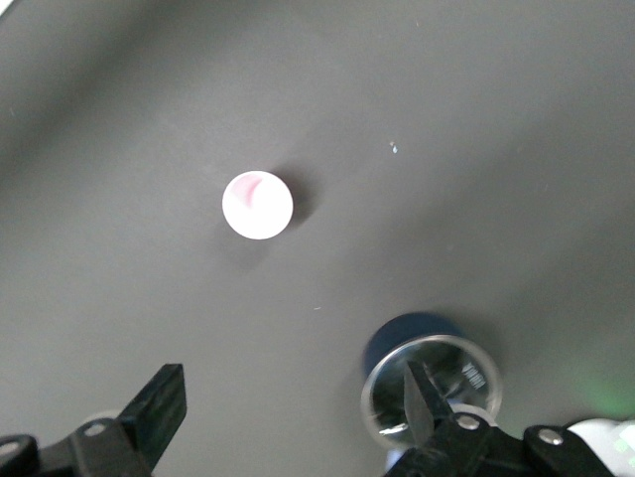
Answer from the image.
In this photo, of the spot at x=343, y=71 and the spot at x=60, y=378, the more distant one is the spot at x=60, y=378.
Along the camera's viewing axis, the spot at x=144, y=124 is 48.1 cm out.
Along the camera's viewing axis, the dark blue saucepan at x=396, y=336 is 49.5 cm out.
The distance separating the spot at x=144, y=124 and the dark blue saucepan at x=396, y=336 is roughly 41.8 cm.
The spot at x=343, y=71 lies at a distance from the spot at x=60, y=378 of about 58.2 cm.
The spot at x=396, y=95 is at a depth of 47.9 cm.
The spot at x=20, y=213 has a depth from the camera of 50.3 cm.
